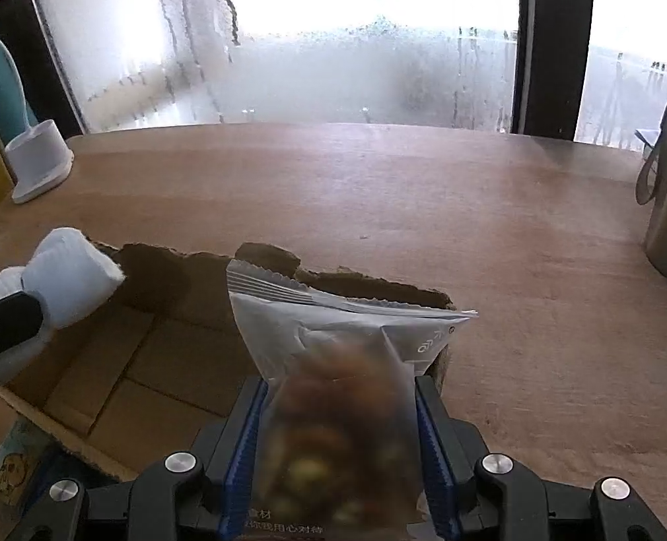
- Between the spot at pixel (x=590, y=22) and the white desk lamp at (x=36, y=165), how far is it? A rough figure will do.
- 72cm
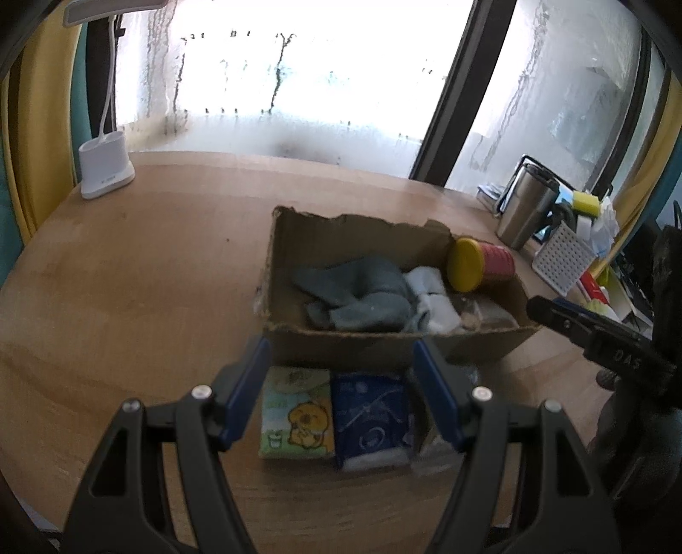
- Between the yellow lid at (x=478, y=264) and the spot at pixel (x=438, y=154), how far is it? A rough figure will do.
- 41cm
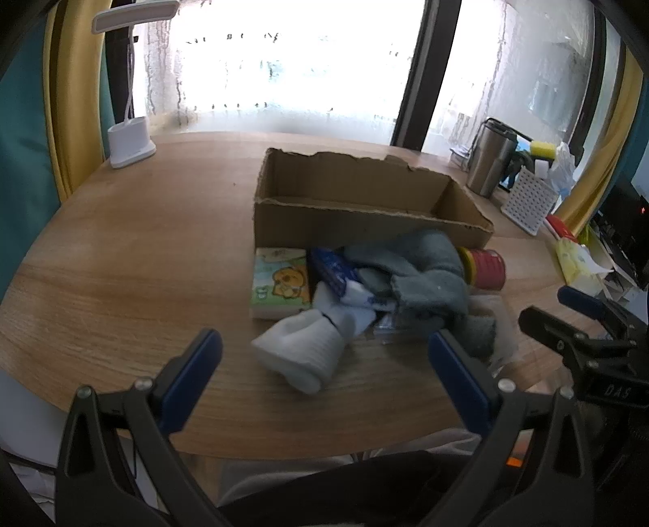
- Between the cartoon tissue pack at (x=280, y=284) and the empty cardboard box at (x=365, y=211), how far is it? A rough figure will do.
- 9cm
